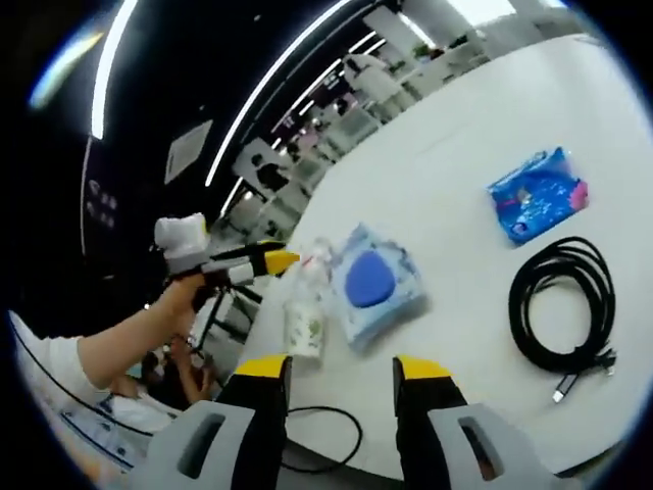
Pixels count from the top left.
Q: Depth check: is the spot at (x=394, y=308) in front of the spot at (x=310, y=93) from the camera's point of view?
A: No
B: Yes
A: B
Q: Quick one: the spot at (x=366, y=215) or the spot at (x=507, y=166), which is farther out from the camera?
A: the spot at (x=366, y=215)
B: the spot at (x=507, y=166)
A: A
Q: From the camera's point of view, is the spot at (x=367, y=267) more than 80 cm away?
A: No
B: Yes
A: A
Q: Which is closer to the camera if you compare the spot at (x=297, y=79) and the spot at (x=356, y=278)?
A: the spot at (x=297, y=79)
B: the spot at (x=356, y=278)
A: B
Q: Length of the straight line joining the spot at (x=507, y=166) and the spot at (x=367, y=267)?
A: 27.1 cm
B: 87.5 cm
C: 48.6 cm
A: A
